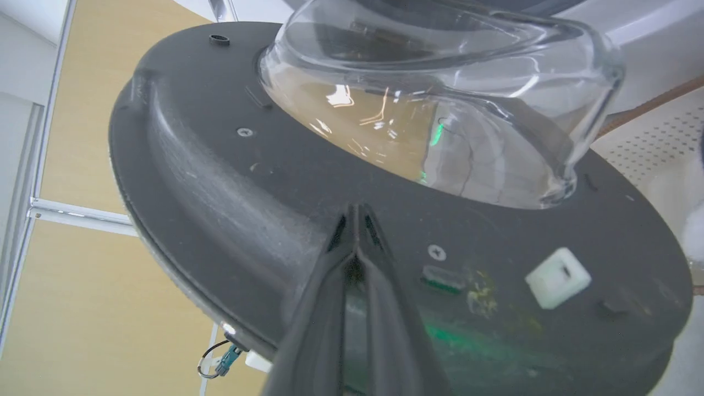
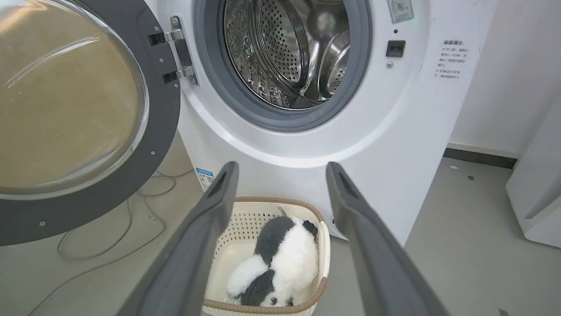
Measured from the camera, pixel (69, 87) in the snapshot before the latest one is 882 mm away.
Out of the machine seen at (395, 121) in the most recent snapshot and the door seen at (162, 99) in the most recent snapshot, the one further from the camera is the door.
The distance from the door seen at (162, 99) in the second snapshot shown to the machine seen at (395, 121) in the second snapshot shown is 456 mm.
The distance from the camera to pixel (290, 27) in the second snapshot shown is 694 mm.
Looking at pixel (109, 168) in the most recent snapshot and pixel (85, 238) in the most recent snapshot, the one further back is pixel (85, 238) in the most recent snapshot.
